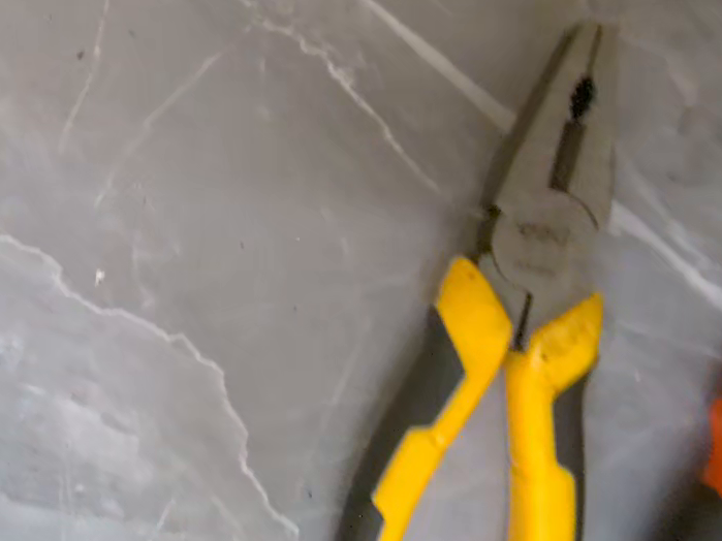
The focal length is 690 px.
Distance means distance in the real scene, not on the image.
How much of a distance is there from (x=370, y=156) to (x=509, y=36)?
40 millimetres

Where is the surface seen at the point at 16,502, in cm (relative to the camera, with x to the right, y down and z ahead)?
(-9.4, 6.1, 17.4)

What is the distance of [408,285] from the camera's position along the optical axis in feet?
0.60

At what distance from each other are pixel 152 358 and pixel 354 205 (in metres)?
0.06

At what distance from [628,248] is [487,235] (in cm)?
3.7

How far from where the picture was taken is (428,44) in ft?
0.60

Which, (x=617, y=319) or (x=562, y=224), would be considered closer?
(x=562, y=224)

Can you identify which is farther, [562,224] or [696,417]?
[696,417]

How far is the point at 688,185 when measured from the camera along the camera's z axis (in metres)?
0.19

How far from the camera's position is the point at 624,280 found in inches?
7.50

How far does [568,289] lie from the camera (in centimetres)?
17.2

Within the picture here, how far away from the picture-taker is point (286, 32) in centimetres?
17.7

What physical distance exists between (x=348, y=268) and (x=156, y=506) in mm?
77

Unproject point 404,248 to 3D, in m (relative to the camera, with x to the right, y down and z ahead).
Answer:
(0.008, -0.005, 0.184)

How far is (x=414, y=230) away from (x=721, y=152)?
6.7 cm

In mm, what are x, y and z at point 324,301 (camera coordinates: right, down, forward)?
(-10, 8, 182)

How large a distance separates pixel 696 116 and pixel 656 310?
0.137 ft

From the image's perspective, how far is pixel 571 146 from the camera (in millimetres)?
172

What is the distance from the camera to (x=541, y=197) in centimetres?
17.0

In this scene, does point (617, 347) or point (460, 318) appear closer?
point (460, 318)

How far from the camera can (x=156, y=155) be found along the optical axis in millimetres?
174
